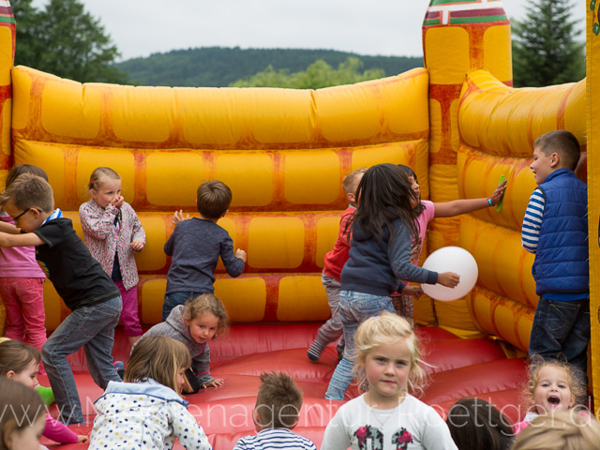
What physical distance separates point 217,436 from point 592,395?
5.24 feet

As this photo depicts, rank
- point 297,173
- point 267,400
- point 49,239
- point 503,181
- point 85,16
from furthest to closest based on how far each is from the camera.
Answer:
point 85,16, point 297,173, point 503,181, point 49,239, point 267,400

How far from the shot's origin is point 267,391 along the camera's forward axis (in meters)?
2.38

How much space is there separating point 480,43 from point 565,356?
7.38 feet

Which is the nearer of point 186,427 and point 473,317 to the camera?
point 186,427

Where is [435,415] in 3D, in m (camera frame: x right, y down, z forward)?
(0.38, 0.53, 2.18)

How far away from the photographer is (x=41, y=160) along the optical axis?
4460 millimetres

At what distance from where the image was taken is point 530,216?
3191 mm

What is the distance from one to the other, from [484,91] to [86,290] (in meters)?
2.46

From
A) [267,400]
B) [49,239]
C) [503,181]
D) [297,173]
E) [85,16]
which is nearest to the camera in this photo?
[267,400]

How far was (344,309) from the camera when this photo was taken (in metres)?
3.45

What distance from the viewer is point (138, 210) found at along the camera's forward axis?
4637 mm

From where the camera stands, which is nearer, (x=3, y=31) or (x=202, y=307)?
(x=202, y=307)

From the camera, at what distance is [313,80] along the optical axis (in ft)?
130

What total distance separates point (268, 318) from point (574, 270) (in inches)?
84.3

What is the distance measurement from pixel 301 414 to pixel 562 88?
189 cm

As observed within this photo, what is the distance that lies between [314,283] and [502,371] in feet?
4.37

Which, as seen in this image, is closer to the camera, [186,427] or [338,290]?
[186,427]

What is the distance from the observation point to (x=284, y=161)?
4.69 m

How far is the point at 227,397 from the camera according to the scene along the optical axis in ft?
11.6

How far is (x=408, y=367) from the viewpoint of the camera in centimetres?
224

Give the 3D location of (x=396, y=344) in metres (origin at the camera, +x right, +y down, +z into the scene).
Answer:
(0.27, 0.34, 2.24)

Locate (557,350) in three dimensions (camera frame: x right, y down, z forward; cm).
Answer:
(103, 50, 314)
